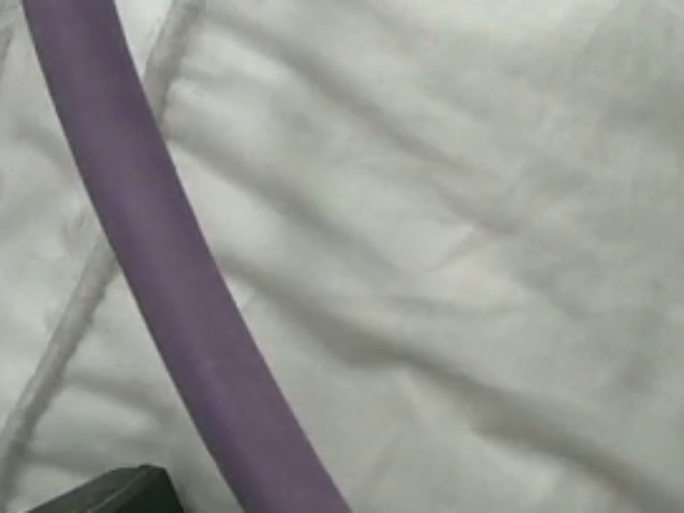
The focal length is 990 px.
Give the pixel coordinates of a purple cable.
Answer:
(179,320)

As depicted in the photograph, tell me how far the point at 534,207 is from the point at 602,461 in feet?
0.133

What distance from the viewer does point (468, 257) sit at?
15.0cm

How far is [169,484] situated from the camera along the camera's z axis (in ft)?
0.490

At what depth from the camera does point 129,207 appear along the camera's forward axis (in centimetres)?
10.4

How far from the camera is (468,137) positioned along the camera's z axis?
6.05 inches

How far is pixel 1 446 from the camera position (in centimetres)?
14.9

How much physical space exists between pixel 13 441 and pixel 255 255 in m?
0.044

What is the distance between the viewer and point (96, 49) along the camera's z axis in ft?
0.354

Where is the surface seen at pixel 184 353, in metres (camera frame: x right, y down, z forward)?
(-0.015, 0.010, 0.099)

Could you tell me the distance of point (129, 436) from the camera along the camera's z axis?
147 mm

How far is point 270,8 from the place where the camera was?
160mm

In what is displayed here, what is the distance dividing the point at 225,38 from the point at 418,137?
0.109 feet

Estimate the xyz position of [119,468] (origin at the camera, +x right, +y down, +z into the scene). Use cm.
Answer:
(-3.2, 3.1, 14.6)

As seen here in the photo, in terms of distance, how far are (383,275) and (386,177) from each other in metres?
0.016
